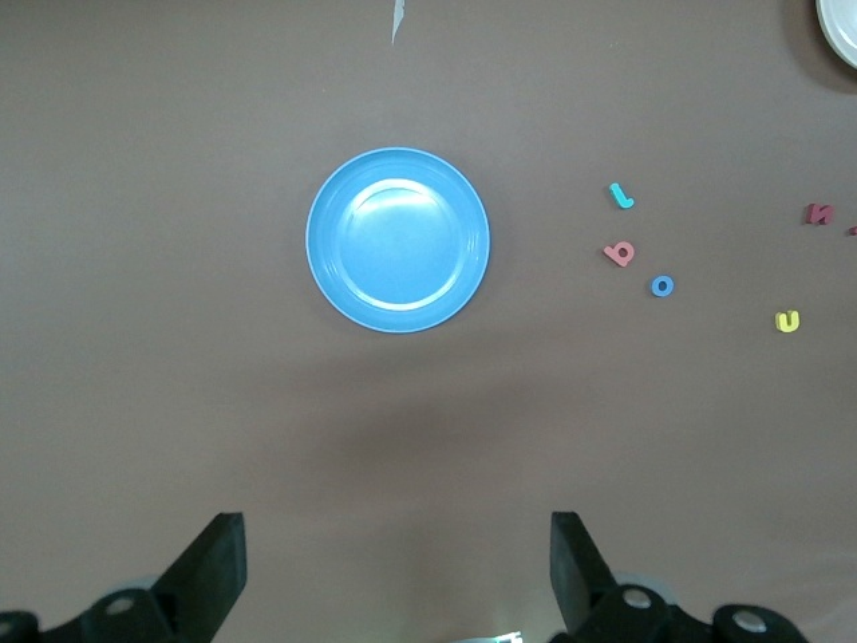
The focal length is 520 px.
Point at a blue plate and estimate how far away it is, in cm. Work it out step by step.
Position in the image: (397, 227)
Edges: (398, 148), (398, 332)
Size in pixels = 332 - 148 = 184 px
Real size ~ 19.9 cm
Distance from the camera = focal length * real size / size in pixels = 520 * 19.9 / 184 = 56.2 cm
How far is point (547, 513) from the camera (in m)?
0.649
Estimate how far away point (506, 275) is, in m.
0.594
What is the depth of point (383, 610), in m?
0.666
